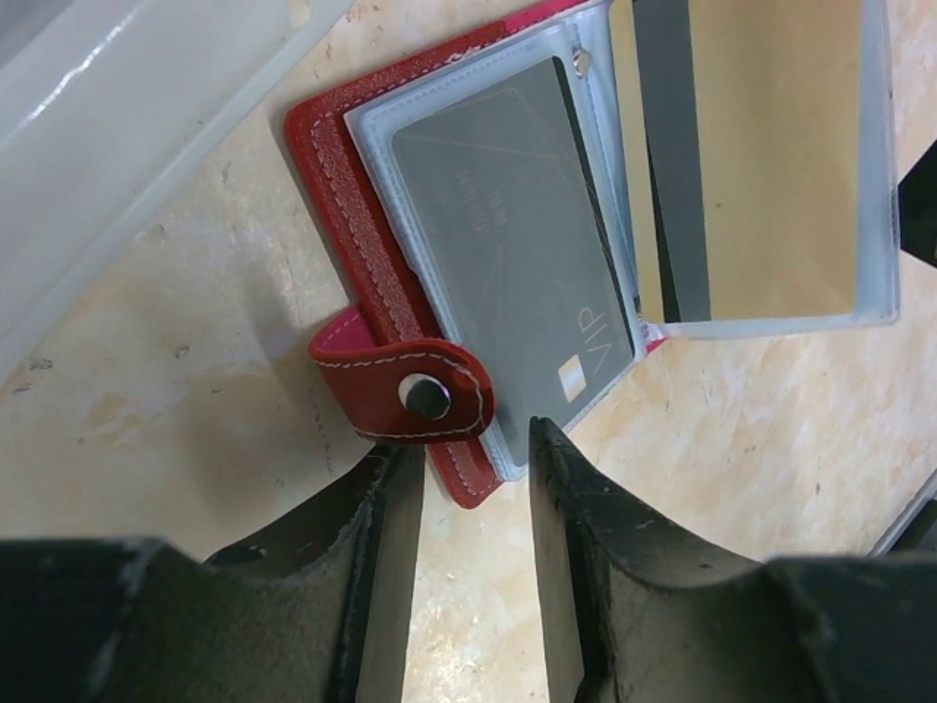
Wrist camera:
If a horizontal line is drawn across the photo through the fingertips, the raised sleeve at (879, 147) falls above it.
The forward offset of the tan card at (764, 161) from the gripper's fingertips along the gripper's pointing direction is 52 mm.
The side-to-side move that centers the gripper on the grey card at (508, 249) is 8 mm to the right.
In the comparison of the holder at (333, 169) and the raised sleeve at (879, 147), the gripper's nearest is the holder.
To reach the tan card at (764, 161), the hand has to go right.
